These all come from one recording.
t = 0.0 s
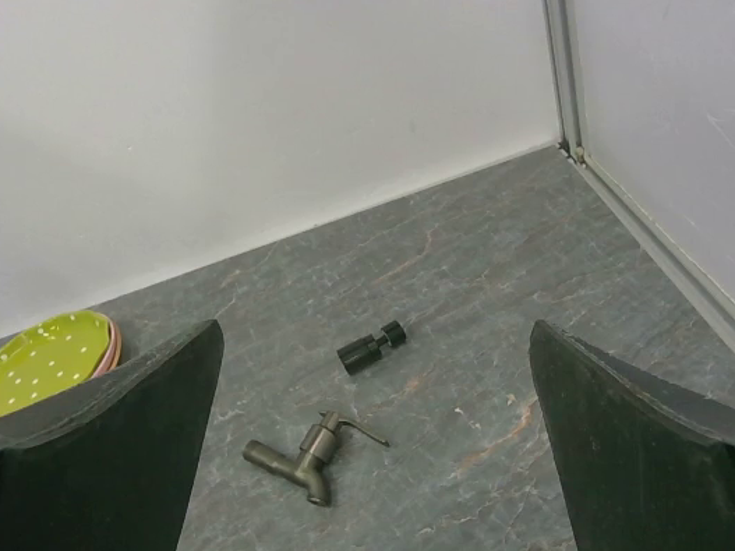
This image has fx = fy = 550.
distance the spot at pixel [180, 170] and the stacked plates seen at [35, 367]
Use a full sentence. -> The spot at pixel [180, 170] and the stacked plates seen at [35, 367] are 12.4 inches apart.
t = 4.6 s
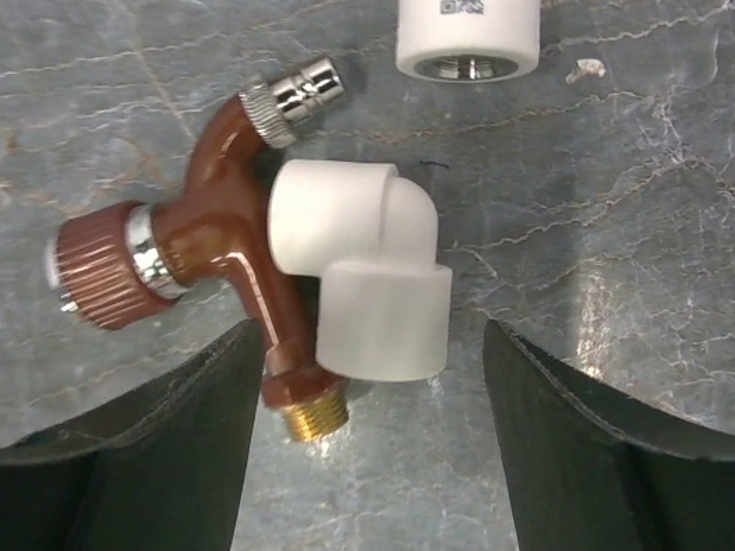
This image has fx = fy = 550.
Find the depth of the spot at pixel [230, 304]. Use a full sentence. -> The depth of the spot at pixel [230, 304] is 7.5 inches.
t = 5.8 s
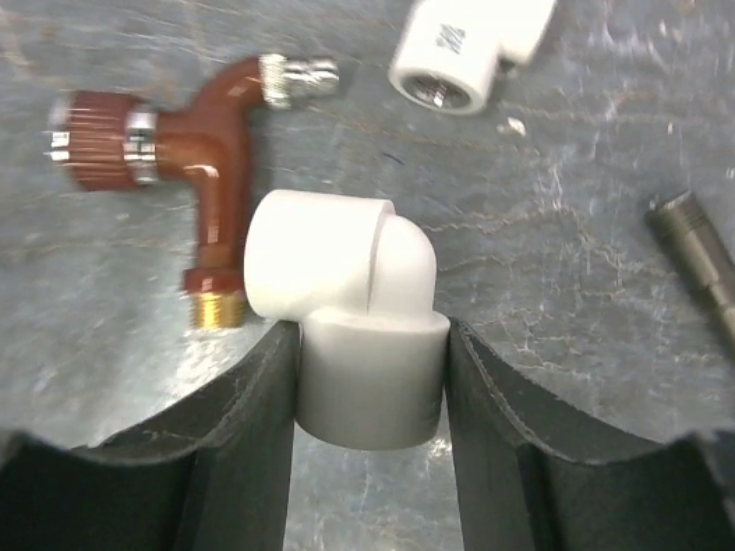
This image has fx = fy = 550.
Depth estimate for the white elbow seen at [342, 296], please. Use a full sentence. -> The white elbow seen at [342, 296] sits 5.0 inches from the camera.
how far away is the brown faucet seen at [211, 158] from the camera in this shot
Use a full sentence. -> The camera is separated from the brown faucet seen at [211, 158] by 7.9 inches.
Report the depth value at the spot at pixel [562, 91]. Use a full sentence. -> The range from the camera to the spot at pixel [562, 91] is 8.7 inches.
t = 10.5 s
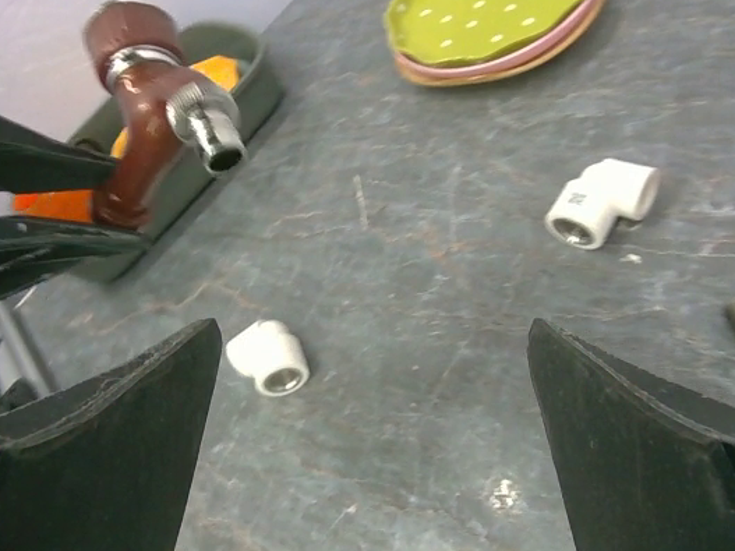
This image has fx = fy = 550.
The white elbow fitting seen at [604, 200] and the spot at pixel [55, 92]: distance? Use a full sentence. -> Going straight from the white elbow fitting seen at [604, 200] to the spot at pixel [55, 92] covers 26.6 inches.
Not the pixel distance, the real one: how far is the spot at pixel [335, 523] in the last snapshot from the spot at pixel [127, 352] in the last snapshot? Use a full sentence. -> The actual distance between the spot at pixel [335, 523] in the last snapshot and the spot at pixel [127, 352] in the last snapshot is close to 11.4 inches.
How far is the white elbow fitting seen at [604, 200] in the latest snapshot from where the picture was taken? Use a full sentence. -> The white elbow fitting seen at [604, 200] in the latest snapshot lies at roughly 12.8 inches from the camera.
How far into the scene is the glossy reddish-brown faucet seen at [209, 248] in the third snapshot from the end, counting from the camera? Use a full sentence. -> The z-distance from the camera to the glossy reddish-brown faucet seen at [209, 248] in the third snapshot from the end is 6.4 inches.
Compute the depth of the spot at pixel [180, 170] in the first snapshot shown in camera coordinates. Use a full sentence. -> The spot at pixel [180, 170] in the first snapshot shown lies at roughly 30.0 inches from the camera.
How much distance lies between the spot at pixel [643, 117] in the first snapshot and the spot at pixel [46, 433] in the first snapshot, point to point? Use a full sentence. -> The direct distance between the spot at pixel [643, 117] in the first snapshot and the spot at pixel [46, 433] in the first snapshot works out to 24.3 inches.
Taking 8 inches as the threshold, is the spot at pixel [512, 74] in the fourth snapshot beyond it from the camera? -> Yes.
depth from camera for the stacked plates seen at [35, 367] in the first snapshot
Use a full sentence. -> The stacked plates seen at [35, 367] in the first snapshot is at a depth of 27.9 inches.
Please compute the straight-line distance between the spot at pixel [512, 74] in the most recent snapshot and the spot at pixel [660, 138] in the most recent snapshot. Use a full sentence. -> As the crow flies, the spot at pixel [512, 74] in the most recent snapshot to the spot at pixel [660, 138] in the most recent snapshot is 5.1 inches.
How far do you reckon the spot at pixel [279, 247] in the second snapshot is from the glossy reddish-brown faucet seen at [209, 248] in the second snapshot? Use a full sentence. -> The Euclidean distance from the spot at pixel [279, 247] in the second snapshot to the glossy reddish-brown faucet seen at [209, 248] in the second snapshot measures 1.0 inches.
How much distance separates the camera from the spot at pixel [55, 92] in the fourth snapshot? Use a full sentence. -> From the lens, the spot at pixel [55, 92] in the fourth snapshot is about 27.0 inches away.
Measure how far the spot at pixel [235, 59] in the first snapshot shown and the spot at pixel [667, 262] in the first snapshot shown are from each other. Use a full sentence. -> A straight line from the spot at pixel [235, 59] in the first snapshot shown to the spot at pixel [667, 262] in the first snapshot shown would be 21.7 inches long.
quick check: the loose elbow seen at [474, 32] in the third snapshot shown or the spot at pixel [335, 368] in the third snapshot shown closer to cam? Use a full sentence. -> Out of the loose elbow seen at [474, 32] in the third snapshot shown and the spot at pixel [335, 368] in the third snapshot shown, closest to the camera is the spot at pixel [335, 368] in the third snapshot shown.
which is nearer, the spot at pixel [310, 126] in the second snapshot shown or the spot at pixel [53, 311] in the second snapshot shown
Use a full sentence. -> Depth-wise, of the spot at pixel [310, 126] in the second snapshot shown and the spot at pixel [53, 311] in the second snapshot shown, the nearer is the spot at pixel [310, 126] in the second snapshot shown.
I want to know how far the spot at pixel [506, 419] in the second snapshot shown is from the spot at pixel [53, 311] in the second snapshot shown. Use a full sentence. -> A straight line from the spot at pixel [506, 419] in the second snapshot shown to the spot at pixel [53, 311] in the second snapshot shown would be 6.8 inches long.
